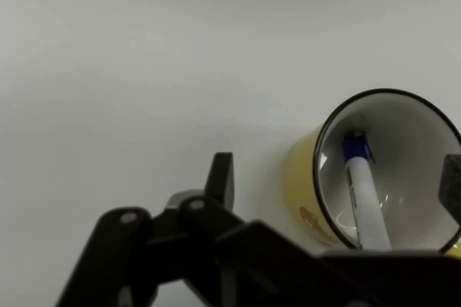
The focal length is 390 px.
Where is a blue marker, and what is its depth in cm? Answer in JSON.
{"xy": [367, 199], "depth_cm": 20.5}
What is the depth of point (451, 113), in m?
0.319
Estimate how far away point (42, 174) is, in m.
0.245
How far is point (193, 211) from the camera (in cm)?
11.2
